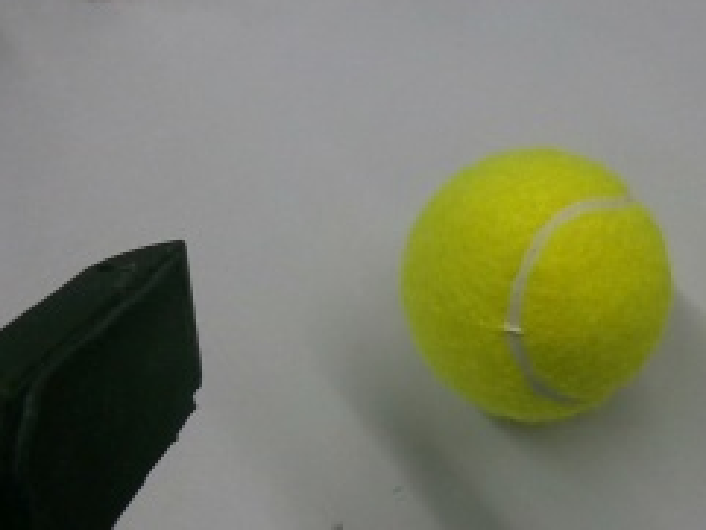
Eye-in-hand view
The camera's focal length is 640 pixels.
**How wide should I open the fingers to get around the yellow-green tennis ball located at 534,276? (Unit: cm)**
Best guess: 6.0 cm.

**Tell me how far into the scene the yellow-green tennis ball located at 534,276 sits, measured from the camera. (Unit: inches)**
It's about 5.2 in away.

